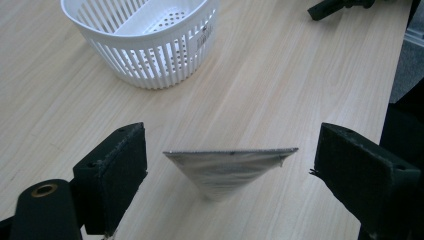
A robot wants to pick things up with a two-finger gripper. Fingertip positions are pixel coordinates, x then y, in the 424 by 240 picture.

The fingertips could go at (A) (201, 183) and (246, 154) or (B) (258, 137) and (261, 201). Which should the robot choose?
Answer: B

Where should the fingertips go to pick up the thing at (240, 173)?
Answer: [[223, 142], [226, 197]]

